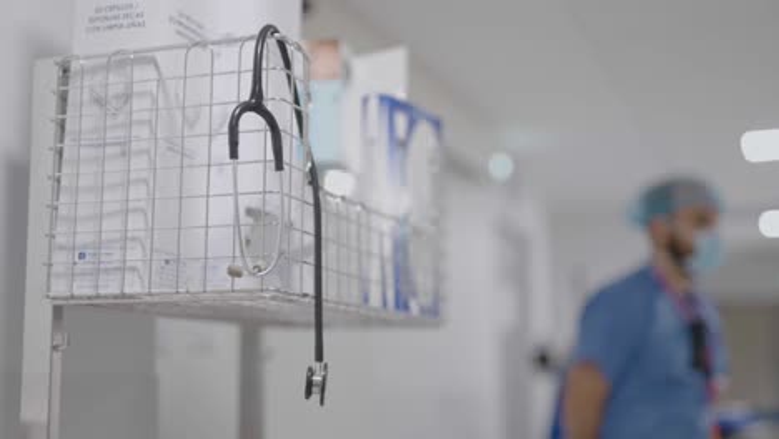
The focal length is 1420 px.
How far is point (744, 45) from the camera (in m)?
2.840
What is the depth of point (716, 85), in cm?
296.1
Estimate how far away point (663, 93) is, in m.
3.067
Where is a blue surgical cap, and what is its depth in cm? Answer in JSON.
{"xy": [674, 198], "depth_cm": 380.6}
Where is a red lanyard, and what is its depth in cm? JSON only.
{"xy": [689, 316], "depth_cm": 380.7}
